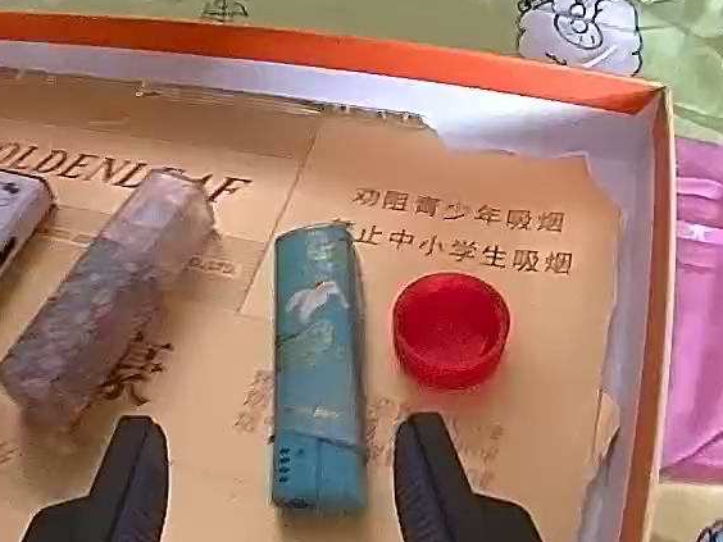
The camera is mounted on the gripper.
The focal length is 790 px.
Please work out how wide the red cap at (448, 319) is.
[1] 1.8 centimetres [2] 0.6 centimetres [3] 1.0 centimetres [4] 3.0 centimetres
[4]
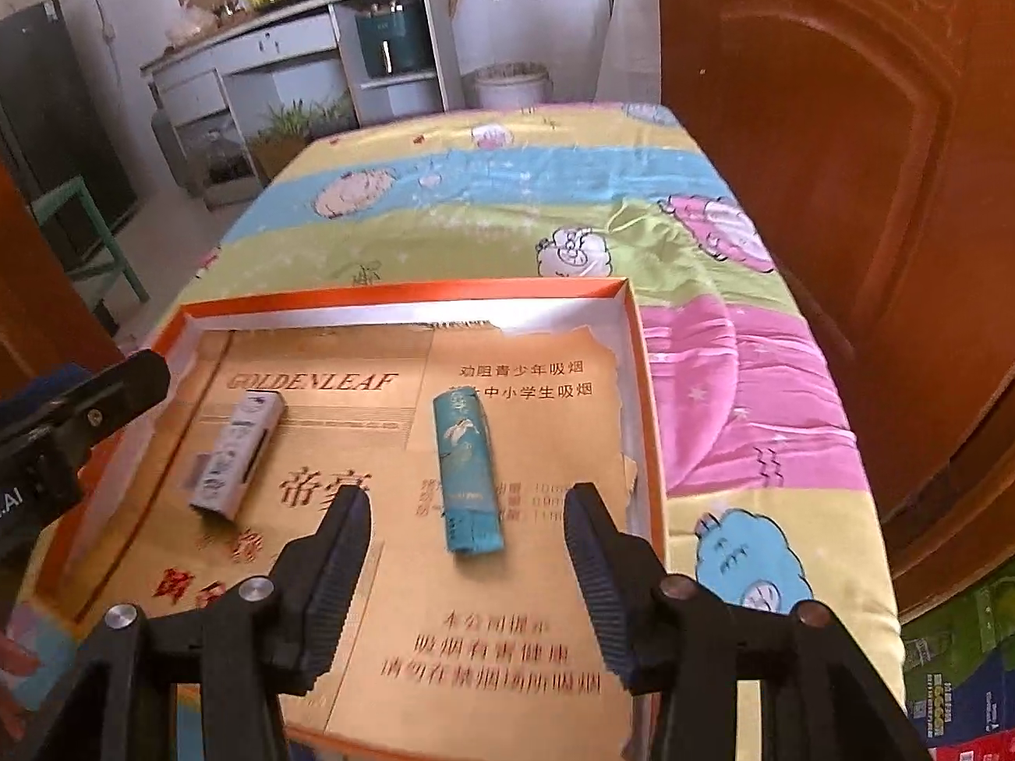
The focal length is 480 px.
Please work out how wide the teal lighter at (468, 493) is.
2.2 centimetres
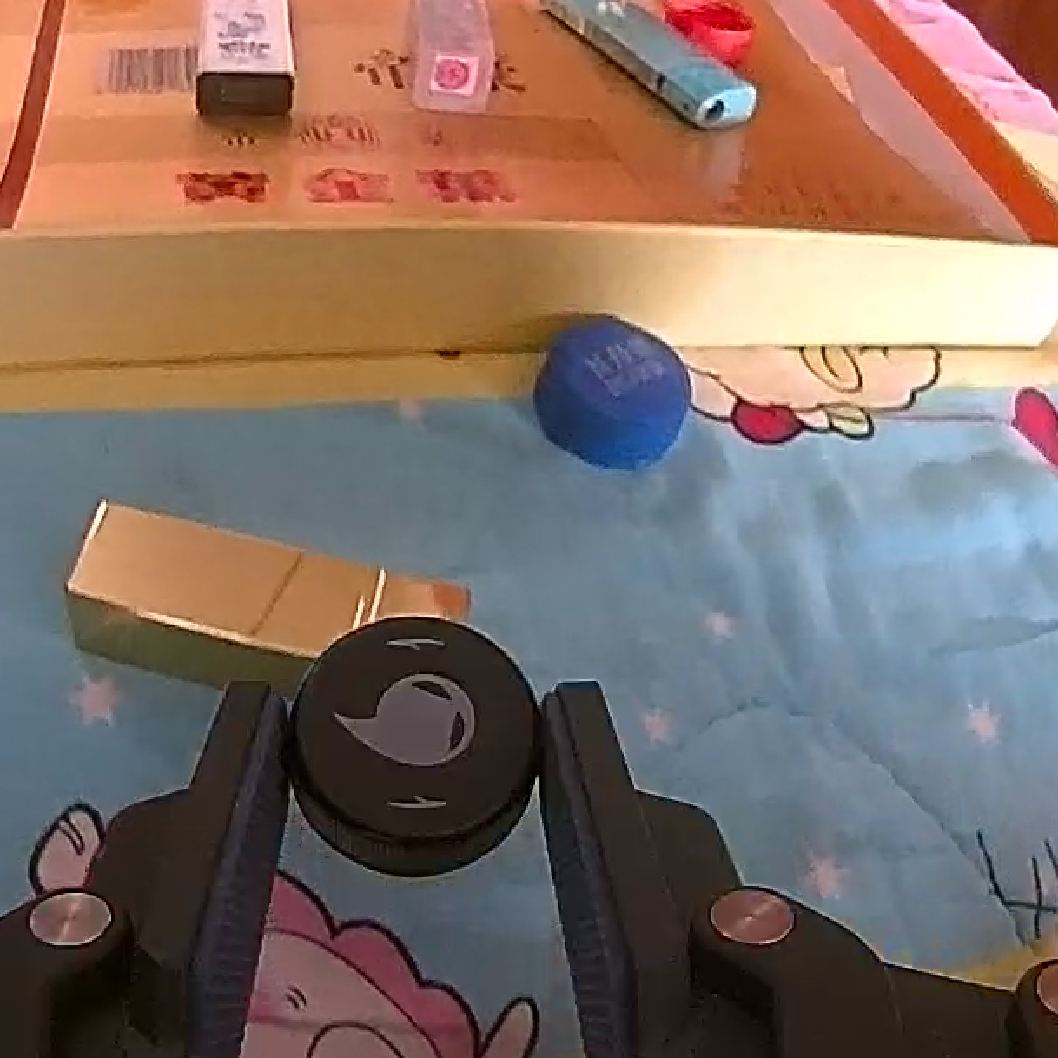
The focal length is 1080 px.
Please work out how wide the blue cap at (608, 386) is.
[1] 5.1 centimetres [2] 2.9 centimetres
[2]
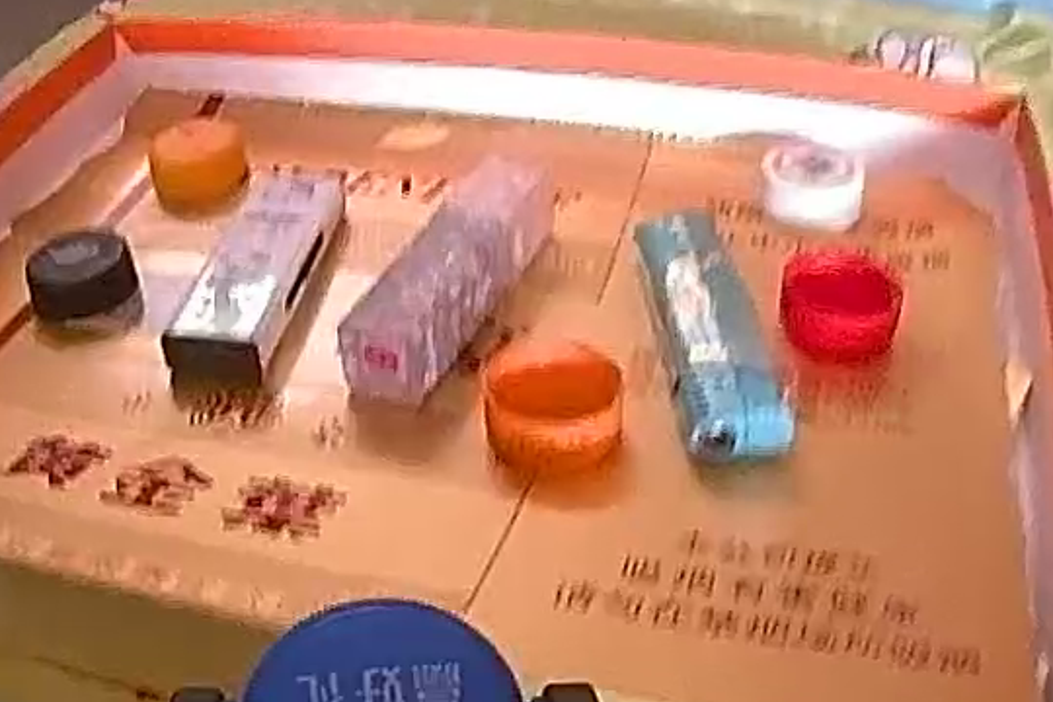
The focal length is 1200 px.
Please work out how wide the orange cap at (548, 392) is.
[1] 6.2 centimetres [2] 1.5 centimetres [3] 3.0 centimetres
[3]
